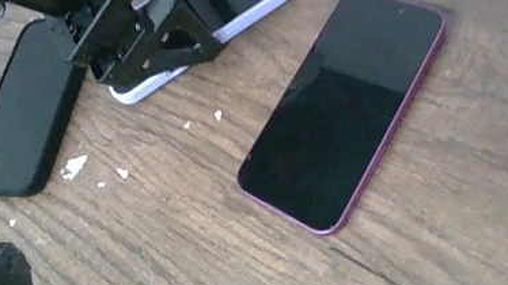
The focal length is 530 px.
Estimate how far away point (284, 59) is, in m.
0.348
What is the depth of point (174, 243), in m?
0.312
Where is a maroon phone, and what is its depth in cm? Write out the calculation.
Position in the image: (311, 160)
Edge pixels: (282, 213), (398, 0)
Size in pixels = √((398 − 282)² + (213 − 0)²) = 243 px
Actual size ≈ 14.7 cm
Distance from the camera = focal length × actual size / size in pixels = 530 × 14.7 / 243 = 32.1 cm
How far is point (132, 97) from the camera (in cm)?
37.3
